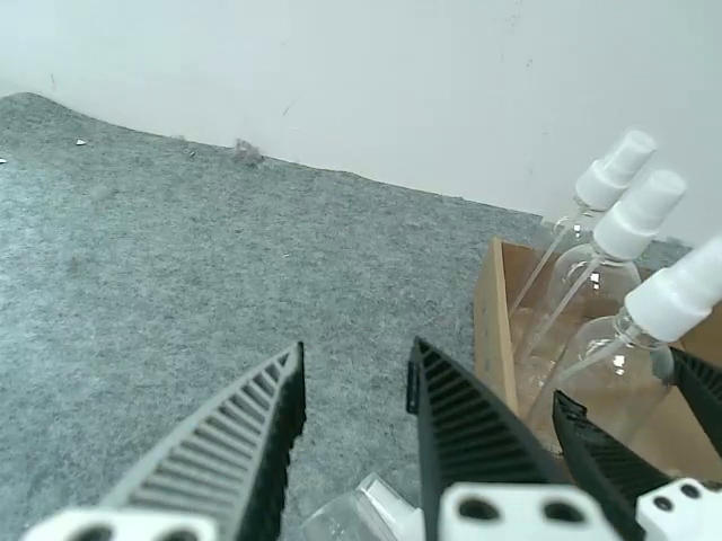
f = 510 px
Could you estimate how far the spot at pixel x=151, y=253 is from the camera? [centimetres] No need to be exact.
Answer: About 33 cm
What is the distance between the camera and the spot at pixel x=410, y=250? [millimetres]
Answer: About 356 mm
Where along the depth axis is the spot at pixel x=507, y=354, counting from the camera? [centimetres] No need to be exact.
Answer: About 25 cm
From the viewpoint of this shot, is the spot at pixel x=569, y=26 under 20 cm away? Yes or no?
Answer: No
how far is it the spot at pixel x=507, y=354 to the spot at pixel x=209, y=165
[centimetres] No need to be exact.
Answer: About 28 cm
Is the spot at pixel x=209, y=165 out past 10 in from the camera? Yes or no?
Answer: Yes
